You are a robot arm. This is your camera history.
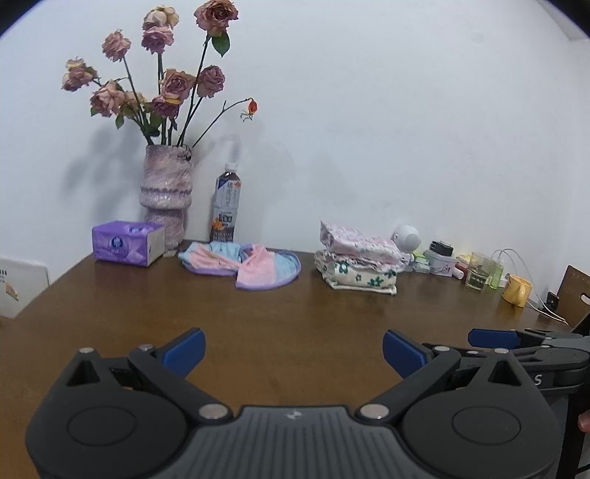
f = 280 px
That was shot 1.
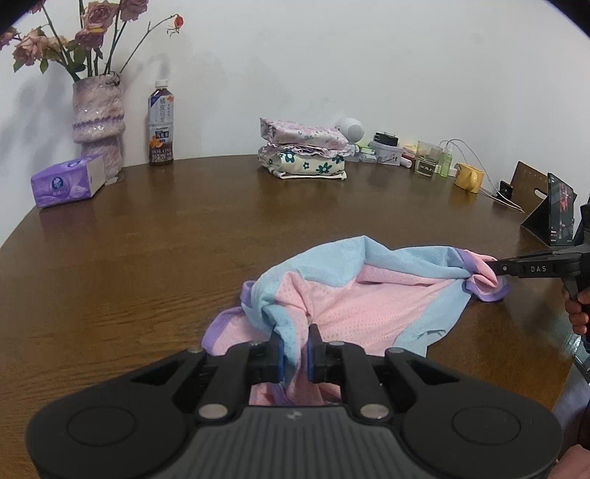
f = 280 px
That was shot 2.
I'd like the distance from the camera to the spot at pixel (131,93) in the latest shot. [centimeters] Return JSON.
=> {"value_cm": 47.8}
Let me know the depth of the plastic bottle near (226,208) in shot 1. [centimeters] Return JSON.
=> {"value_cm": 63.3}
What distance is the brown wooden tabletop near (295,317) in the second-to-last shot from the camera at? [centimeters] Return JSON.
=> {"value_cm": 41.6}
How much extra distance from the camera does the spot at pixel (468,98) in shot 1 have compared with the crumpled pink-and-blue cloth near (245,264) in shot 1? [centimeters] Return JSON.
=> {"value_cm": 14.9}
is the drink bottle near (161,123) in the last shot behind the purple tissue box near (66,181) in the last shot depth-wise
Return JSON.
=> {"value": true}
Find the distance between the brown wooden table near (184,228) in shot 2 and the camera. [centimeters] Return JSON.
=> {"value_cm": 32.1}
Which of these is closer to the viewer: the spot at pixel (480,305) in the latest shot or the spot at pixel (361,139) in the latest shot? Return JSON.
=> {"value": "spot at pixel (480,305) in the latest shot"}
